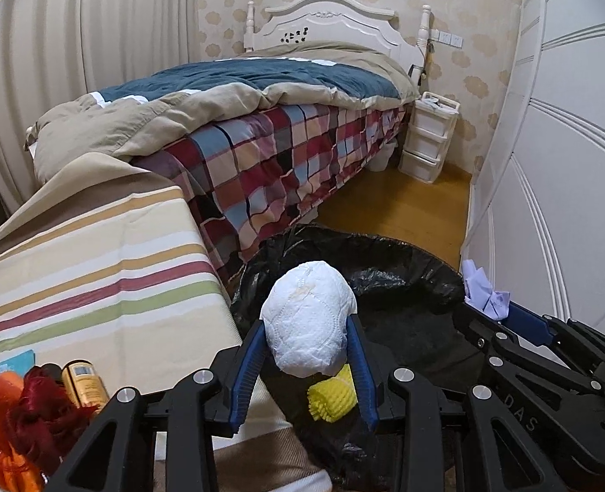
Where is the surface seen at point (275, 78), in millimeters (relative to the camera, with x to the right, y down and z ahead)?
(-64, -400, 545)

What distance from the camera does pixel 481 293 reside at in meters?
0.152

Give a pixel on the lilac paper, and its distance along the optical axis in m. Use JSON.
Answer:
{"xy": [487, 291], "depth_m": 0.152}

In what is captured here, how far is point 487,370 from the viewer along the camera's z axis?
78 millimetres

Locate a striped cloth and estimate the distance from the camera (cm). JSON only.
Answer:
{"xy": [86, 272], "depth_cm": 16.3}

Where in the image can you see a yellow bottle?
[84,385]

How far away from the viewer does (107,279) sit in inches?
6.32

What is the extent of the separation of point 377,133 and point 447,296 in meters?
1.112

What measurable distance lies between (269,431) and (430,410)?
8.2 cm

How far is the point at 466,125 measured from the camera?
1519 millimetres

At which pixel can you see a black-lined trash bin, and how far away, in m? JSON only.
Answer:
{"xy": [407, 280], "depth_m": 0.303}

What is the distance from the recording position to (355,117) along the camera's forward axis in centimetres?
91.1

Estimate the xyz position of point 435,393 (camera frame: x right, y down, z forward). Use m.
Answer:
(0.039, 0.042, 0.062)

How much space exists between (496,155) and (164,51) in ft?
7.992

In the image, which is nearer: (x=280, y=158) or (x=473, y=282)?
(x=473, y=282)

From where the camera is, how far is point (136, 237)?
7.64 inches

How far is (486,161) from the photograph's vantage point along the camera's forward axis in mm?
1397

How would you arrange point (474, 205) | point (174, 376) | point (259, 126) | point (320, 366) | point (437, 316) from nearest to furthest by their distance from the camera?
point (320, 366), point (174, 376), point (437, 316), point (259, 126), point (474, 205)

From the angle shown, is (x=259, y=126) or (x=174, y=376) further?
(x=259, y=126)

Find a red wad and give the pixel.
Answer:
(44, 411)

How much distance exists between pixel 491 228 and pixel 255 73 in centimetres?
90.3

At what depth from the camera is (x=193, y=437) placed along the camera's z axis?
48mm
